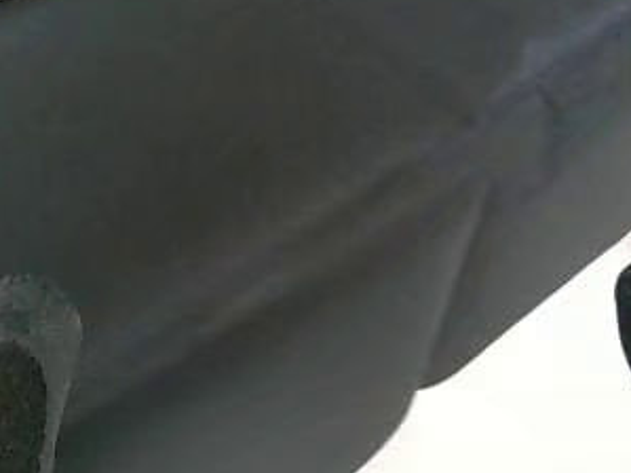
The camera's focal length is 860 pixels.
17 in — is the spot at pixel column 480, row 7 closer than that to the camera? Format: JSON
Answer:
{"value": true}
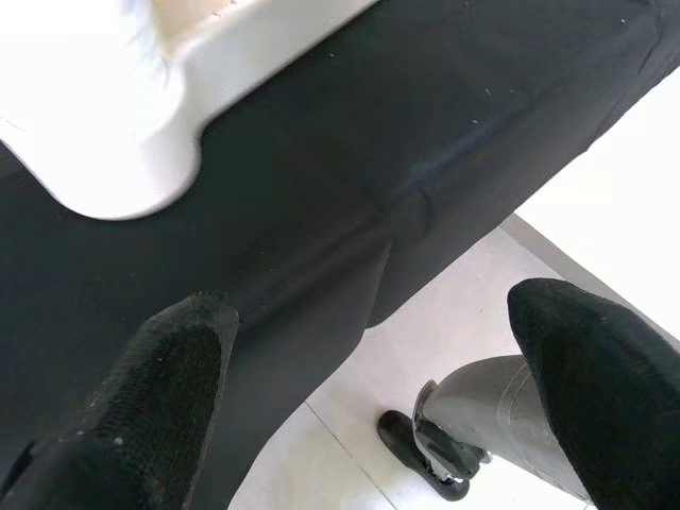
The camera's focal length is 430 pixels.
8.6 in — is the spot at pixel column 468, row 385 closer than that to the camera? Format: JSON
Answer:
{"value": false}
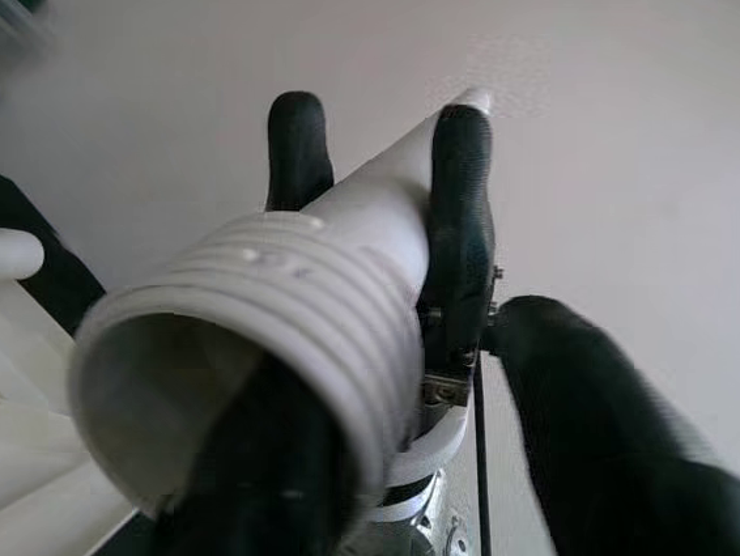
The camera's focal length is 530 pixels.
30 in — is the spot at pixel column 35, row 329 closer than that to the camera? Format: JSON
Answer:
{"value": true}
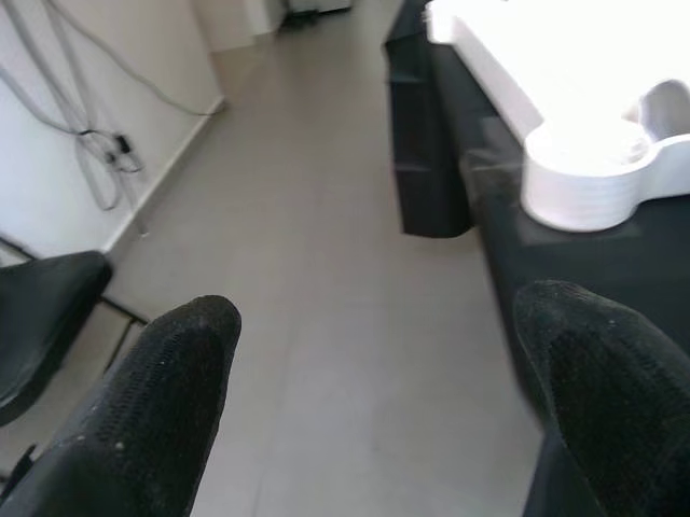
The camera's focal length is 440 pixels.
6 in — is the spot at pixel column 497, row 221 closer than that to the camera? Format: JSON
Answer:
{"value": false}
